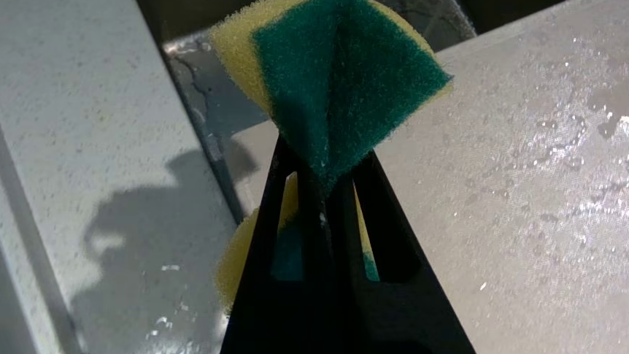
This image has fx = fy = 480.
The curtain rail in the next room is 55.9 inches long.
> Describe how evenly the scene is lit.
The lighting is uneven, with dark shadows on the left and bright glints on the wet surface at the right.
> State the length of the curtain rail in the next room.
The curtain rail is 55.9 inches long.
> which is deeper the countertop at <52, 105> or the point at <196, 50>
The point at <196, 50>, by depth.
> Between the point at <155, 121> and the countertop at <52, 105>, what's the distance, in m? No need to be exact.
The distance is about 0.10 metres.
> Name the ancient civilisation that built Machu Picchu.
Machu Picchu was built by the Inca civilisation.
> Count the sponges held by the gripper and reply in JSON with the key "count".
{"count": 1}
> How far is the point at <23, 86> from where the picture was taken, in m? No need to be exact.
Depth: 0.43 metres.
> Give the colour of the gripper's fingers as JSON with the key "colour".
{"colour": "black"}
